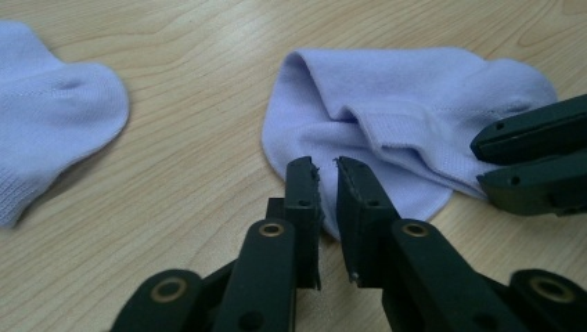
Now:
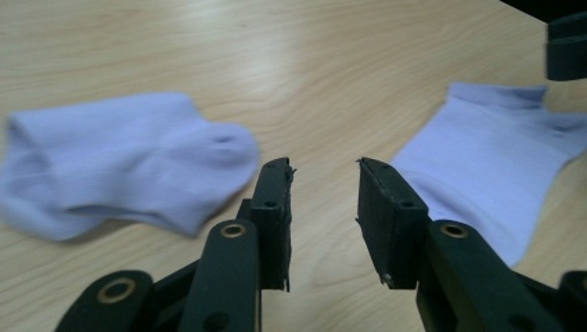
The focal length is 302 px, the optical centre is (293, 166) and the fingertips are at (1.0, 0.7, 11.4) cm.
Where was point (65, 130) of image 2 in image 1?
out of view
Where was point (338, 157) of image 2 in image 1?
[247, 102]
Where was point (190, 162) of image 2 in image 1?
[14, 120]
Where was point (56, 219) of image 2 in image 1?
out of view
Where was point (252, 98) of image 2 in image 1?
[138, 30]
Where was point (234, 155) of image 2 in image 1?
[84, 106]
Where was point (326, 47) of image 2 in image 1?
out of view
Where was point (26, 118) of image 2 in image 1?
out of view
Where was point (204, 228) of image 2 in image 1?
[32, 214]
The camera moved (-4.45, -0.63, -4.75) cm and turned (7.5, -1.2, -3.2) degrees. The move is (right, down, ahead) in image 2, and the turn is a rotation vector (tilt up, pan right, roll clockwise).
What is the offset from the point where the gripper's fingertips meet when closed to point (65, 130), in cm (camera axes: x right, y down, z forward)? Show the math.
Match in image 1: out of view, so can't triangulate
Depth ≈ 14.8 cm
Right of the camera = (x - centre x) · depth / focal length = (65 - 293) · 14.8 / 302 = -11.2 cm
Down from the camera = (y - centre y) · depth / focal length = (130 - 166) · 14.8 / 302 = -1.8 cm
Offset = (right, down, depth) - fingertips = (-11.2, -1.8, 14.8) - (1.0, 0.7, 11.4) = (-12.2, -2.5, 3.4) cm
Between the fingers? no
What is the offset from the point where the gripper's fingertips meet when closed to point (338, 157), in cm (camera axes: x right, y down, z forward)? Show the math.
Match in image 1: (247, 102)
Lens distortion: small
Corrected for the turn = (247, 102) rotated by (-7.5, 1.2, 3.2) degrees = (257, 140)
Parallax in x = 257 - 338 = -81 px
Pixels from centre = 257 - 293 = -36 px
Depth = (focal length · move right - pixels from centre · move ahead) / parallax = (302 · (-4.45) - (-36) · (-4.75)) / (-81) = (-1343.9 - 171) / (-81) = -1514.9 / (-81) = 18.7 cm
Right of the camera = (x - centre x) · depth / focal length = (338 - 293) · 18.7 / 302 = 2.8 cm
Down from the camera = (y - centre y) · depth / focal length = (157 - 166) · 18.7 / 302 = -0.6 cm
Offset = (right, down, depth) - fingertips = (2.8, -0.6, 18.7) - (1.0, 0.7, 11.4) = (1.8, -1.3, 7.3) cm
Between the fingers? no
